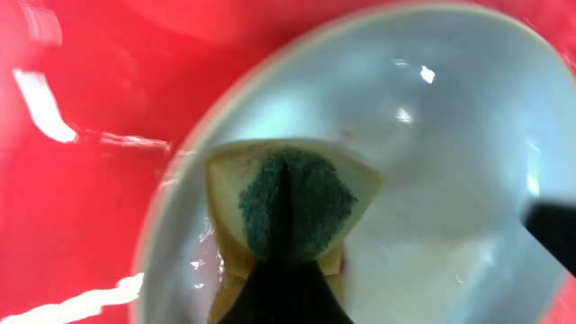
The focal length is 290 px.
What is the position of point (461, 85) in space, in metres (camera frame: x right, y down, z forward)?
(0.066, -0.030, 0.111)

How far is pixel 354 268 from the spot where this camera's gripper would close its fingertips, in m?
0.04

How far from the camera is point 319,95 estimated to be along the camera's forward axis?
9.8cm

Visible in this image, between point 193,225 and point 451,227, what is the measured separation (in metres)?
0.11

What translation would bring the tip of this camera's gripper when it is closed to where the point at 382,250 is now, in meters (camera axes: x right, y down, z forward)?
(0.041, 0.004, 0.030)

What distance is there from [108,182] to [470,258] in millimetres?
158

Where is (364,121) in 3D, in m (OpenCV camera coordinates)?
(0.027, -0.015, 0.106)

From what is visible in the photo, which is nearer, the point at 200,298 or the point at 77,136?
the point at 77,136

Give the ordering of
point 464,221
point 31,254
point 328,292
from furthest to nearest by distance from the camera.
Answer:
point 464,221, point 31,254, point 328,292

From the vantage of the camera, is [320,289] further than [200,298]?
No

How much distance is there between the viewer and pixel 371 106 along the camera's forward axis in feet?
0.34

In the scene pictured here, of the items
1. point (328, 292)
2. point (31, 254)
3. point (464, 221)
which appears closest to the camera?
point (328, 292)

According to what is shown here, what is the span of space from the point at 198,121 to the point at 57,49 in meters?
0.04

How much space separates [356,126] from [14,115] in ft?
0.33

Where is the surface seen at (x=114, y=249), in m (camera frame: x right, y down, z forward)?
(-0.056, 0.028, 0.093)

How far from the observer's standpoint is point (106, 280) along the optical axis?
0.10m

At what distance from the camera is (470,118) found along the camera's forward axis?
0.385 feet

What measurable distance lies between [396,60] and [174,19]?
7.2cm

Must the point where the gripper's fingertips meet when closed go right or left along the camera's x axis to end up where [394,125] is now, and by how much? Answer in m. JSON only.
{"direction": "right", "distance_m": 0.041}

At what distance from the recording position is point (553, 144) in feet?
0.45

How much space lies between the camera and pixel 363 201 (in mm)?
113

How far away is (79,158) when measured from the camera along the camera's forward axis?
0.277 feet

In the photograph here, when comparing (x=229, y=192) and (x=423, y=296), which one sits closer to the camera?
(x=229, y=192)

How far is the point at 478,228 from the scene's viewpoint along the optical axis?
0.14m

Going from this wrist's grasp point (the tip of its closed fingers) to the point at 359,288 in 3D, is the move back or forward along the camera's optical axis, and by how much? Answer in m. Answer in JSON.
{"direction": "forward", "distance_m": 0.032}

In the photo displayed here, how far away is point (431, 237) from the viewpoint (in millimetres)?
131

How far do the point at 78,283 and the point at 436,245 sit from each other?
141 millimetres
